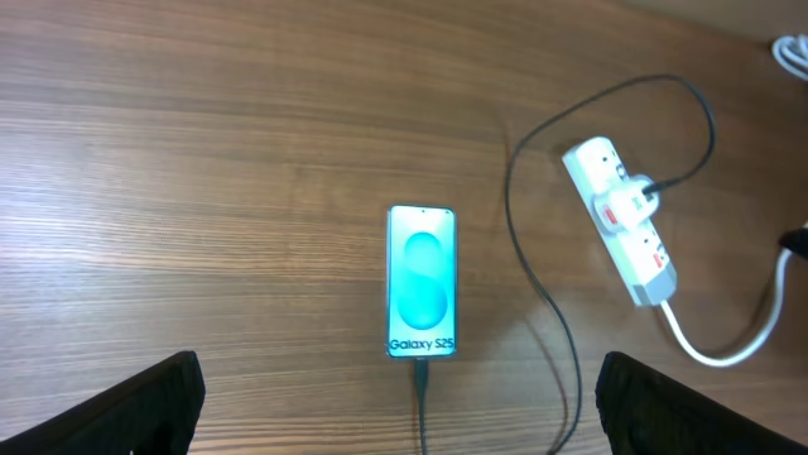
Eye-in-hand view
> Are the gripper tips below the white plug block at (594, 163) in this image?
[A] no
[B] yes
B
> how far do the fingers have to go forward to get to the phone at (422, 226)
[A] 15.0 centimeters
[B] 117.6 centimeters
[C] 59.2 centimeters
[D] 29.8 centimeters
D
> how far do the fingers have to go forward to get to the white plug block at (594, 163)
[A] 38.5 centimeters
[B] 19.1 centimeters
A
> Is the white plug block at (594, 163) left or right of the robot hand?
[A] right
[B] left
A
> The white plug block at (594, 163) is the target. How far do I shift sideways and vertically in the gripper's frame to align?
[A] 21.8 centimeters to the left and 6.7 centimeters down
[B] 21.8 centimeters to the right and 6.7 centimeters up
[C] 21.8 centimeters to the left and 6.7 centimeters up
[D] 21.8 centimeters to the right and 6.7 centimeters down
D
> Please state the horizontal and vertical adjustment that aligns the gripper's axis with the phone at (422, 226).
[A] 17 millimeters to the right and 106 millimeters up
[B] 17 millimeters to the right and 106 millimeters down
B
